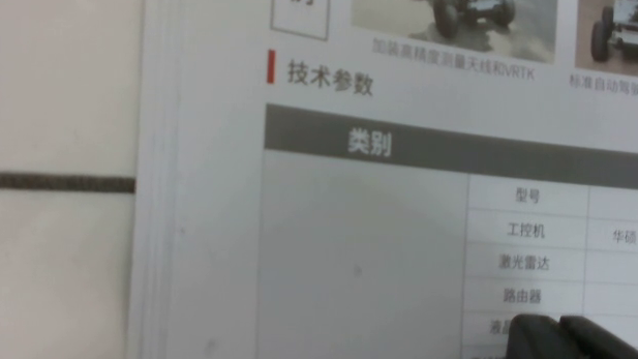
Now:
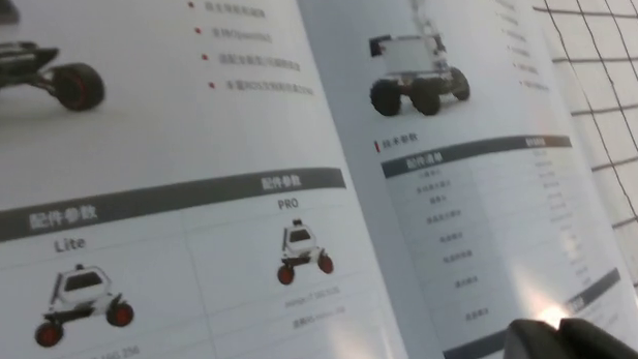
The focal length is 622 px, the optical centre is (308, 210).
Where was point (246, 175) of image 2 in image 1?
out of view
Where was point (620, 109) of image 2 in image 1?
out of view
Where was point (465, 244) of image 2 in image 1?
out of view
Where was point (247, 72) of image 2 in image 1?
out of view
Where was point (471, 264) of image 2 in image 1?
out of view
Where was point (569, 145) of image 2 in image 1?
out of view
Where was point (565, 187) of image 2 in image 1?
out of view
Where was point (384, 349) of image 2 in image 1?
out of view
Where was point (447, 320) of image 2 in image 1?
out of view
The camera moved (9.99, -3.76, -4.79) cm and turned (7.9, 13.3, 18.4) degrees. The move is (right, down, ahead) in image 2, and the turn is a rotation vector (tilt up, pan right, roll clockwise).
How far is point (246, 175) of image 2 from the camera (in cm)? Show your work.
In image 1: out of view, so can't triangulate
Depth by eye ≈ 25.3 cm
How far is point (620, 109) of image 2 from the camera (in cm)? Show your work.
In image 1: out of view, so can't triangulate
Depth by eye ≈ 48.8 cm
